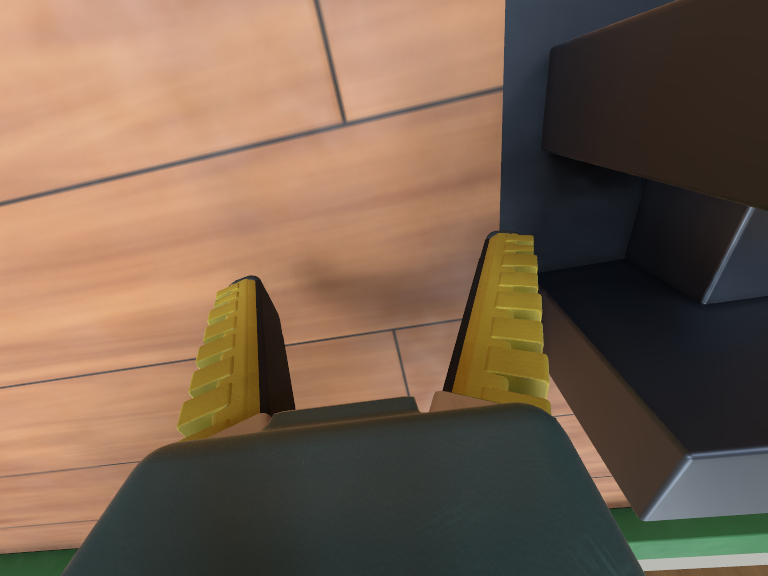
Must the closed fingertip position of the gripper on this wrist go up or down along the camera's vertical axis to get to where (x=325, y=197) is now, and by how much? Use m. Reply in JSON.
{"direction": "up", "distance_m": 0.044}

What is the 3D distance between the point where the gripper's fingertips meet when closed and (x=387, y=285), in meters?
0.041

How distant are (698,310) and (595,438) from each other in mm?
74

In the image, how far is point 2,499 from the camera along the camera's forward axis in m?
0.351

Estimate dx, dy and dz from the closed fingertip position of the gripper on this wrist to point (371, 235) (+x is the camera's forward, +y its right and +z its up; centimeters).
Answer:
(2.2, -0.2, 2.6)

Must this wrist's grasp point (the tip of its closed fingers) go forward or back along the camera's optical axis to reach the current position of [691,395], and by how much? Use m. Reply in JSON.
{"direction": "back", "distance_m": 0.044}

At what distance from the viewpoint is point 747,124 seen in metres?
0.056

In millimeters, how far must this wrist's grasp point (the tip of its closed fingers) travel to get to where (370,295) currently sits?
45

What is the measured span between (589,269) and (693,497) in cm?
10.9

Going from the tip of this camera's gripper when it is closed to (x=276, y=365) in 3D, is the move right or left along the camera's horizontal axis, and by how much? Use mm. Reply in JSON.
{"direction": "left", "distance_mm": 32}

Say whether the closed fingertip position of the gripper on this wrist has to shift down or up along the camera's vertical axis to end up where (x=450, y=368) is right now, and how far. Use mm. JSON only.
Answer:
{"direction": "down", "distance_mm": 25}

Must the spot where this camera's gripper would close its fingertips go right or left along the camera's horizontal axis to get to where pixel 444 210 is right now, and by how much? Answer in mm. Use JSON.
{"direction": "right", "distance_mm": 38}

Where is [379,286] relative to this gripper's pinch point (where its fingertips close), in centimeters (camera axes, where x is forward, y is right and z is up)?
(4.0, 0.2, -0.3)

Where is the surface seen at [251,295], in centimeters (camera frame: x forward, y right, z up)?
(12.2, -5.7, -0.3)

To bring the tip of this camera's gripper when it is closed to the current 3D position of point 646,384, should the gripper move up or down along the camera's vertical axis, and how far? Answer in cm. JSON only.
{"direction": "down", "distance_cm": 4.0}

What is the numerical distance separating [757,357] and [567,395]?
0.226ft

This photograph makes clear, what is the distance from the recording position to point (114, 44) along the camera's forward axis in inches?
4.59

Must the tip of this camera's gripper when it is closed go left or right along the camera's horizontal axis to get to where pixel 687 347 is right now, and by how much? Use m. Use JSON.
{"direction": "right", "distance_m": 0.126}

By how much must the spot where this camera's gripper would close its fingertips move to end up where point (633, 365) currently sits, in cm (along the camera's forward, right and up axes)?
(-3.0, 10.3, -3.5)

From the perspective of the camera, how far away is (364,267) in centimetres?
17.3
